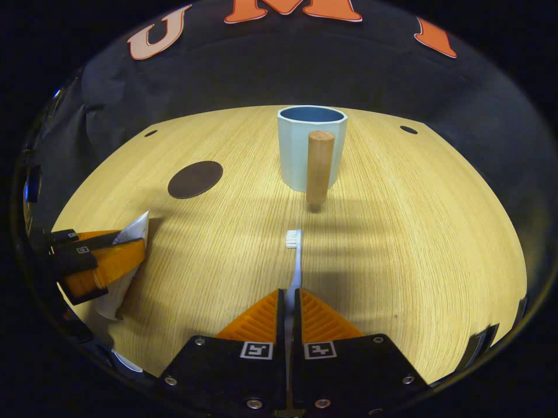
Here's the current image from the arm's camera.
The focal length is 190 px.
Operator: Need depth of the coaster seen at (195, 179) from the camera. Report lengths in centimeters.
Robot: 26.5
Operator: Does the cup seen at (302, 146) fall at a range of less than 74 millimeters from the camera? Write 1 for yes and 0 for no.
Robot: 0
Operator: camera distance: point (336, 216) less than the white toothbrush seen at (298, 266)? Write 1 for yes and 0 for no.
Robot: 0
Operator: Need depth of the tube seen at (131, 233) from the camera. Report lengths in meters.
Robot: 0.158
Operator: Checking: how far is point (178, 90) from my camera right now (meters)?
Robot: 0.426
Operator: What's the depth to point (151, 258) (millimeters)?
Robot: 177
